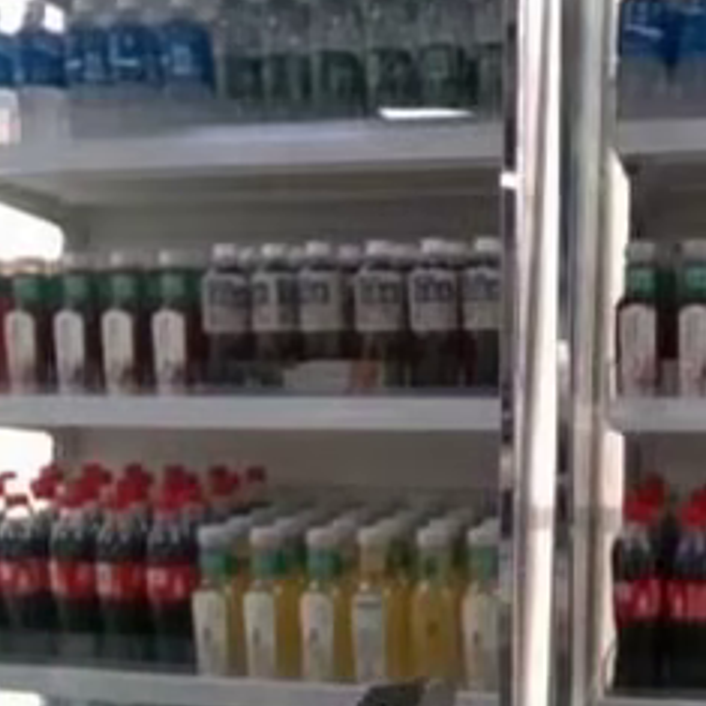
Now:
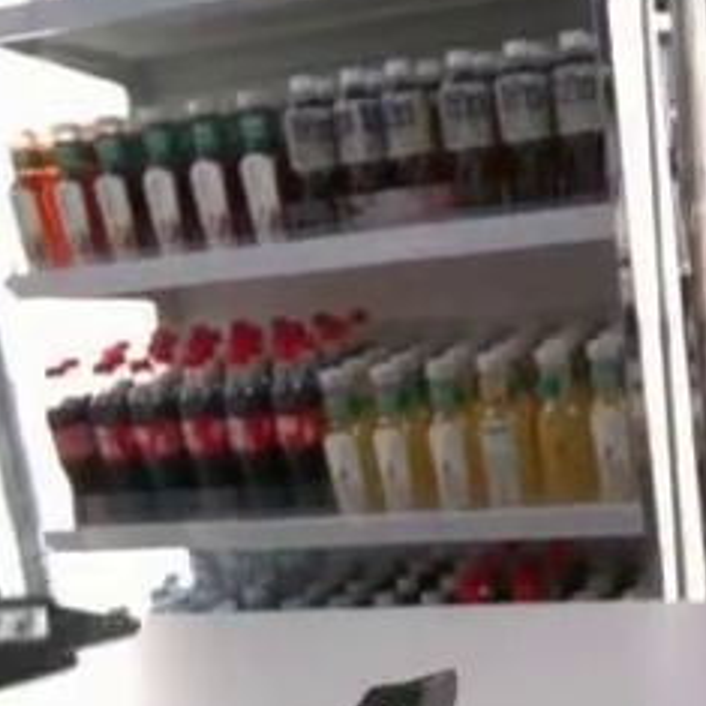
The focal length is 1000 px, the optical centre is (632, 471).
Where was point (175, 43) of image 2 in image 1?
[114, 198]
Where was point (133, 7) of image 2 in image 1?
[76, 161]
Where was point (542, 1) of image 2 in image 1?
[465, 206]
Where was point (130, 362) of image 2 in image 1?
[8, 494]
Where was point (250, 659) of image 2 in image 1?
out of view
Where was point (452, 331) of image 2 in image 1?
[341, 501]
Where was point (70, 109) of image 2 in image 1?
[7, 241]
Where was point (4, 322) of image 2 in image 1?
out of view
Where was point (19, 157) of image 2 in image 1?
out of view
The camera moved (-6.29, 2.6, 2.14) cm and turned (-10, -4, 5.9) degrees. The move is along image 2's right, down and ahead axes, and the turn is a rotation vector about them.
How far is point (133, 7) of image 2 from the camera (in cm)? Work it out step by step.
In image 1: (76, 161)
Lens distortion: small
With the camera's turn undone = (76, 161) rotated by (10, 4, -5.9) degrees = (93, 32)
Shift in x = 93 − 133 = -40 px
Pixels from centre = 93 − 632 = -539 px
Depth = (focal length × move right − pixels from centre × move ahead) ÷ shift = (1000 × (-6.29) − (-539) × 2.14) ÷ (-40) = (-6290 − (-1153.46)) ÷ (-40) = -5136.54 ÷ (-40) = 128.4 cm
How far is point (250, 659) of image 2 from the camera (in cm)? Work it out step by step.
In image 1: out of view, so can't triangulate
Depth by eye ≈ 68.6 cm
